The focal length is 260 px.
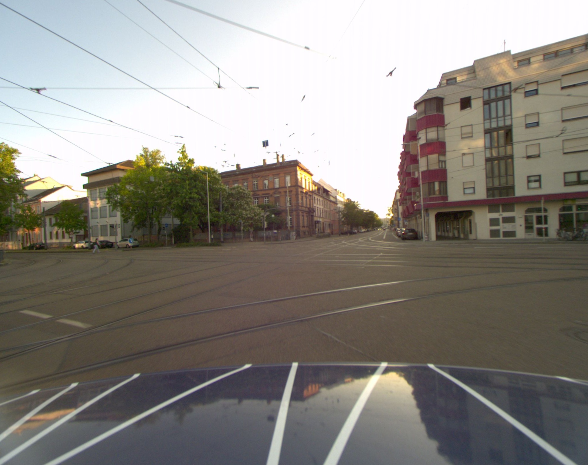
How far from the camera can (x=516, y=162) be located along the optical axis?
23.9 m

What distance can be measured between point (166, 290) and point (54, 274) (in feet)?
30.0

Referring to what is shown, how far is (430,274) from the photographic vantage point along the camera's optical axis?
884 cm

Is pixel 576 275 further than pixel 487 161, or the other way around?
pixel 487 161

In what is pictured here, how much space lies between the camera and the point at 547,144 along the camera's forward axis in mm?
22870

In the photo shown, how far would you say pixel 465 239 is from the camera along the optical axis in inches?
978

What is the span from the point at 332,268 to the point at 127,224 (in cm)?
5320

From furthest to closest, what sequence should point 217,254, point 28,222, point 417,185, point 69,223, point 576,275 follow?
point 28,222
point 69,223
point 417,185
point 217,254
point 576,275

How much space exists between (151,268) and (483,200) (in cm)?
2753

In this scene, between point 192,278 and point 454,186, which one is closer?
point 192,278

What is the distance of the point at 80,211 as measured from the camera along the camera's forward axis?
5191 cm

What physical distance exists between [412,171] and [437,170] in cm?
1286

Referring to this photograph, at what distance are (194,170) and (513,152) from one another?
122 feet

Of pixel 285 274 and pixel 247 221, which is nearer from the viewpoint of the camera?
pixel 285 274

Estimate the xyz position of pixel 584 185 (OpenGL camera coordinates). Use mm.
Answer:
(24392, 3888, -21932)

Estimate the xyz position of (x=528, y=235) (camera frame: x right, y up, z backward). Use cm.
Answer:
(2122, -31, -2373)

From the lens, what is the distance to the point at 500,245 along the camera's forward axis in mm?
18439

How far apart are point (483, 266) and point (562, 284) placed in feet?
10.6

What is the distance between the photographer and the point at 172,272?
1200cm

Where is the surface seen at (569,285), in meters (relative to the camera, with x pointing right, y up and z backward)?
(6.99, -1.34, -6.65)

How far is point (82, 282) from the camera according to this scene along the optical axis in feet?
33.6

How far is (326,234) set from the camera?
211ft

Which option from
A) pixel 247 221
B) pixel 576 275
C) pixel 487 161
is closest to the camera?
pixel 576 275
